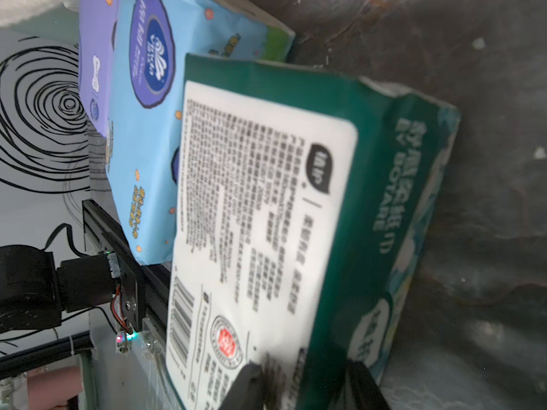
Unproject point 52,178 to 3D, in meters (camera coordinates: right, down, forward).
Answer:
(-0.439, -0.049, 0.662)

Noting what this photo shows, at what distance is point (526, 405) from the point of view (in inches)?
3.27

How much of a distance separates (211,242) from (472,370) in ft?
0.31

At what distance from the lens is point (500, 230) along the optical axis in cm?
8.5

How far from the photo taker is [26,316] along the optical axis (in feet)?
1.19

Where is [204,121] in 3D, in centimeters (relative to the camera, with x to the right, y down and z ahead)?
(-2.2, -2.6, 10.5)

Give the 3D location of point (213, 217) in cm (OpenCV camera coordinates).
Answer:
(-1.9, 0.4, 10.5)

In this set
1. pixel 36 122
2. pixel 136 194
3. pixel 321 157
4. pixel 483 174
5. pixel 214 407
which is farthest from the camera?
pixel 36 122

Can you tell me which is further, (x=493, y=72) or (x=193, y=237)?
(x=193, y=237)

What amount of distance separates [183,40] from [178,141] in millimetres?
42

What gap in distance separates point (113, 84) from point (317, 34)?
120 millimetres

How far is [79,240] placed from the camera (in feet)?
2.32

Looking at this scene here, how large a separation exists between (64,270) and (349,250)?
441mm

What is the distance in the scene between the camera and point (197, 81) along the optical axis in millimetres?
108

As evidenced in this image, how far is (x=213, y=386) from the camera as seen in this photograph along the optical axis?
0.11 metres

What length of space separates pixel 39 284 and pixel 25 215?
36.3 cm

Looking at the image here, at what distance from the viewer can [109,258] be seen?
0.43 meters

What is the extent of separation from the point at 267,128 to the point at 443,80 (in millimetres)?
63

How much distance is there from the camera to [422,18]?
10.0 cm

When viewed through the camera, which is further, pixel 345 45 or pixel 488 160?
pixel 345 45

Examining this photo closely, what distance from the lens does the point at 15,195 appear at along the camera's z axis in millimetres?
635

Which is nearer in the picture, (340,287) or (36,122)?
(340,287)

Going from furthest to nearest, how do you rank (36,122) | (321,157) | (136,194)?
(36,122)
(136,194)
(321,157)
